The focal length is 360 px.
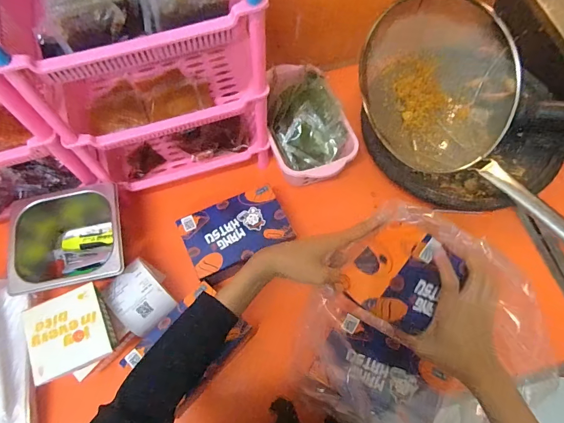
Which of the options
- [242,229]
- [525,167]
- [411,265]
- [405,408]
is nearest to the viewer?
[411,265]

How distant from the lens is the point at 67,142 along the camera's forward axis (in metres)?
0.491

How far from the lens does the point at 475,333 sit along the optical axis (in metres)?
0.408

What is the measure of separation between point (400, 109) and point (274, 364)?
50.4cm

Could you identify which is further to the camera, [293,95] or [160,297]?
[293,95]

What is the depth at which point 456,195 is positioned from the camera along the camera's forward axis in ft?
2.064

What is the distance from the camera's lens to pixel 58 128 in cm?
47.5

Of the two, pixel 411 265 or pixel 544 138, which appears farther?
pixel 544 138

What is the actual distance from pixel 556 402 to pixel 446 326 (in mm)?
1242

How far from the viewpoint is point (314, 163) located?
0.662 meters

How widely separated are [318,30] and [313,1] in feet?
0.200

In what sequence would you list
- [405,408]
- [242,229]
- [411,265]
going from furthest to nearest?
1. [242,229]
2. [405,408]
3. [411,265]

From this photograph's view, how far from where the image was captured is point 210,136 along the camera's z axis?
67.1 cm

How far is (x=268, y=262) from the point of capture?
40.3 centimetres

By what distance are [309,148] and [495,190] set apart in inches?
12.80

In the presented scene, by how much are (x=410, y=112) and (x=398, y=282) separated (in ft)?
1.329

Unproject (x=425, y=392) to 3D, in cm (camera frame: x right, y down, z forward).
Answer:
(19.3, 24.8, 48.2)

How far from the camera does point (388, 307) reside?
1.351ft

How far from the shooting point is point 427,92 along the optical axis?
712 mm

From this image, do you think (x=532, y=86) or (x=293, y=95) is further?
(x=532, y=86)

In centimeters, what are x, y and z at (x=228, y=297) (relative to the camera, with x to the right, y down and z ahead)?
(-6.0, 9.5, 38.3)

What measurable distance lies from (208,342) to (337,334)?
0.708 feet

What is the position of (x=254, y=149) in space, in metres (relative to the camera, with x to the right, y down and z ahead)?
(-0.051, -0.107, 0.647)
